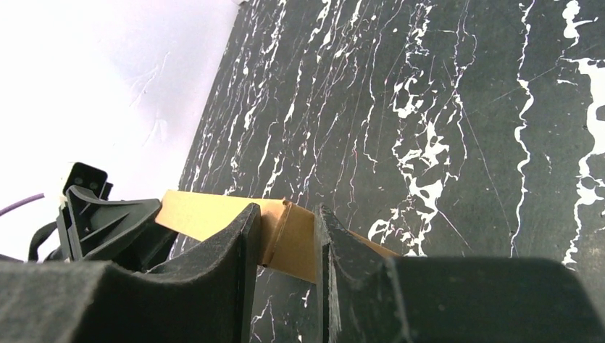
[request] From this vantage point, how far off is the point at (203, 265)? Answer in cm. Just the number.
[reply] 8
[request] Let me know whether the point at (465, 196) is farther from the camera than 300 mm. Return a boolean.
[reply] false
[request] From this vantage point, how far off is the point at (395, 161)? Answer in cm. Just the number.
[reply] 27
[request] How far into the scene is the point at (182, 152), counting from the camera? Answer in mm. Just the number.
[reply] 758
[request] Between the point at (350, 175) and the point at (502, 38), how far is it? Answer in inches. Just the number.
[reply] 6
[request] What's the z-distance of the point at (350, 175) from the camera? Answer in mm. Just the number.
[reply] 304
